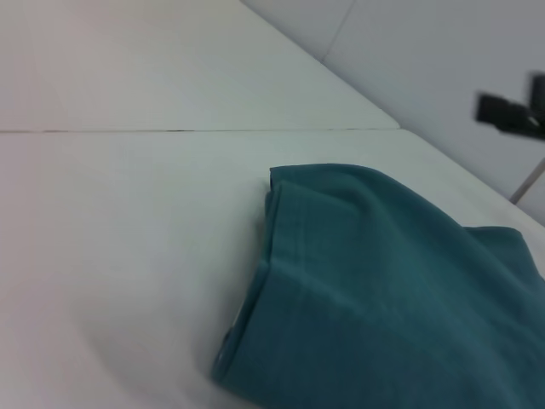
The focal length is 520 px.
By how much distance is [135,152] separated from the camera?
38.1 cm

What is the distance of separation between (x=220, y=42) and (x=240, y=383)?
56.0 cm

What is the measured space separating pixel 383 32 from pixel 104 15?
44.4 cm

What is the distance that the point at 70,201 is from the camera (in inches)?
11.96

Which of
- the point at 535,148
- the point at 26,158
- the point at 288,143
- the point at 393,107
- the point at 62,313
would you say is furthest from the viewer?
the point at 393,107

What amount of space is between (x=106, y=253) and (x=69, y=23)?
331 mm

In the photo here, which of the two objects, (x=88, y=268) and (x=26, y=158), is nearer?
(x=88, y=268)

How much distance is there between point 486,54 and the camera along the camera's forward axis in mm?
737

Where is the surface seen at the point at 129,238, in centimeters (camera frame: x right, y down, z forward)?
(-8.0, 1.7, 30.1)

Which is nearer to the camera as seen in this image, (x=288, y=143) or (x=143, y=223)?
(x=143, y=223)

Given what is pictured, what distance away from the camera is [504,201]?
728 millimetres

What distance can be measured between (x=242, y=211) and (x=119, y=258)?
11.9cm

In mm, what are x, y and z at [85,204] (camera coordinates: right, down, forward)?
(-107, -2, 309)

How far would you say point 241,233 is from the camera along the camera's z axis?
14.12 inches

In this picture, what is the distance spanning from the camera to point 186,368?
0.246 meters

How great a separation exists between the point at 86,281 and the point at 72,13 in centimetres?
38.6

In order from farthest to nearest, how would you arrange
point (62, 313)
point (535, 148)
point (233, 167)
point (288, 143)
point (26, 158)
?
point (535, 148) → point (288, 143) → point (233, 167) → point (26, 158) → point (62, 313)

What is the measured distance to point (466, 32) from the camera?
749 millimetres

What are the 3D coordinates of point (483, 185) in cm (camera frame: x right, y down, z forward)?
(30.9, -3.3, 74.8)

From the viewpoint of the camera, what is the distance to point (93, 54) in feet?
1.585

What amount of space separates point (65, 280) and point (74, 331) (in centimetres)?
3.2

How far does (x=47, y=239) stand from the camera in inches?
10.70

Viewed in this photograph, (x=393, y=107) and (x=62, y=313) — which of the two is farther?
(x=393, y=107)
